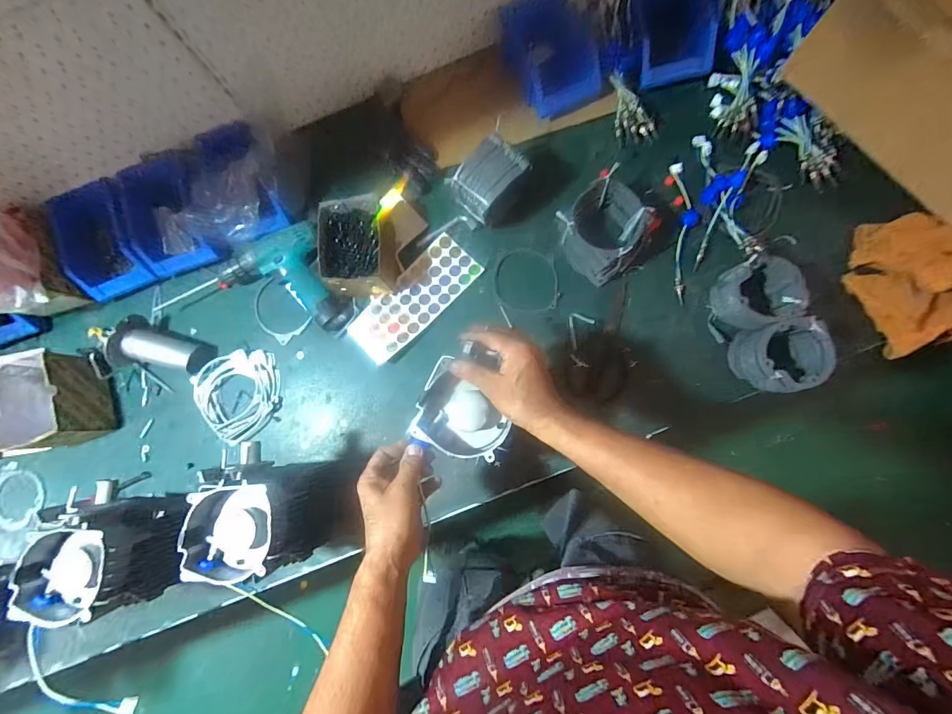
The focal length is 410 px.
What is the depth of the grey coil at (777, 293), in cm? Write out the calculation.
Edge pixels: (708, 307), (804, 277)
Physical size ~ 15.7 cm
Apparent size = sqrt((804 - 708)**2 + (307 - 277)**2) = 101 px
Distance = focal length * physical size / apparent size = 410 * 15.7 / 101 = 63.7 cm
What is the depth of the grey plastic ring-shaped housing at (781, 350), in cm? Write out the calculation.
Edge pixels: (726, 354), (837, 354)
Physical size ~ 16.8 cm
Apparent size = 837 - 726 = 111 px
Distance = focal length * physical size / apparent size = 410 * 16.8 / 111 = 62.1 cm
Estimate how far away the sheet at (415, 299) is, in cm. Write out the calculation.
Edge pixels: (361, 350), (464, 249)
Physical size ~ 25.5 cm
Apparent size = sqrt((464 - 361)**2 + (350 - 249)**2) = 144 px
Distance = focal length * physical size / apparent size = 410 * 25.5 / 144 = 72.6 cm
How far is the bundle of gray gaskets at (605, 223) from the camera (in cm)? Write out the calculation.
Edge pixels: (575, 271), (652, 206)
Physical size ~ 16.5 cm
Apparent size = sqrt((652 - 575)**2 + (271 - 206)**2) = 101 px
Distance = focal length * physical size / apparent size = 410 * 16.5 / 101 = 67.0 cm
